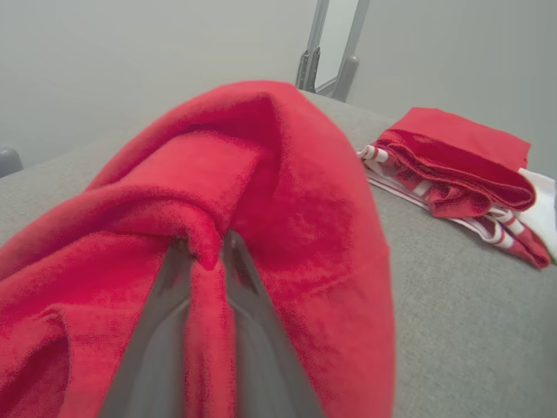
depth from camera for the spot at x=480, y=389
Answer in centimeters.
It's roughly 20.5 centimeters from the lens.
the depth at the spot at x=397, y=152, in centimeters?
Roughly 32.9 centimeters.
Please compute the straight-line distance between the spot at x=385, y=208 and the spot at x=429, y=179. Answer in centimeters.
Around 4.8 centimeters, point to point.
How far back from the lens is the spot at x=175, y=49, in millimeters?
720 millimeters from the camera.
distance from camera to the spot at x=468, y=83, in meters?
The spot at x=468, y=83 sits about 0.995 meters away.
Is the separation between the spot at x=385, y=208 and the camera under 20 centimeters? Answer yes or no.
no
